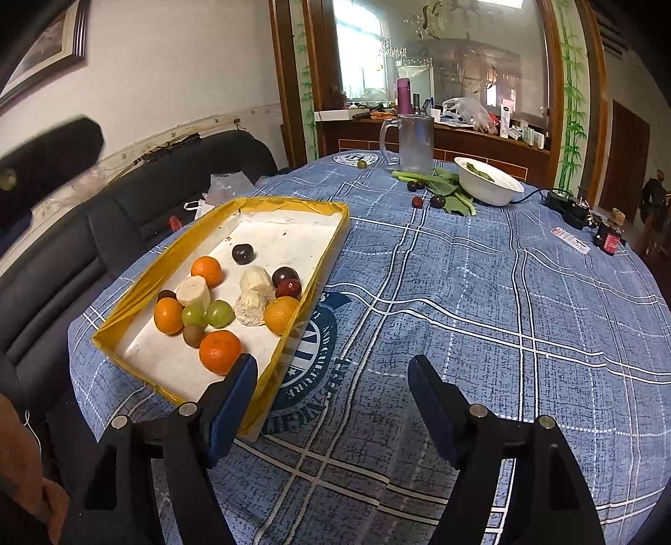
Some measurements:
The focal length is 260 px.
Question: Of the point at [483, 260] and the blue checked tablecloth at [482, 315], which has the smaller depth?
Answer: When the point at [483, 260] and the blue checked tablecloth at [482, 315] are compared by distance to the camera, the closer is the blue checked tablecloth at [482, 315].

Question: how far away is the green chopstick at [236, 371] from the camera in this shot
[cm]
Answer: I don't see the green chopstick anywhere in the frame.

Question: Camera-to-point at [489, 215] range? [cm]
Answer: The point at [489, 215] is at a depth of 36.5 centimetres.

Question: How far does the point at [130, 398] sit from the yellow-rimmed tray at [293, 206]? [cm]
Answer: The point at [130, 398] lies at a distance from the yellow-rimmed tray at [293, 206] of about 31.1 centimetres.

Question: Camera-to-point at [365, 307] range? [cm]
Answer: From the lens, the point at [365, 307] is about 22.7 centimetres away.

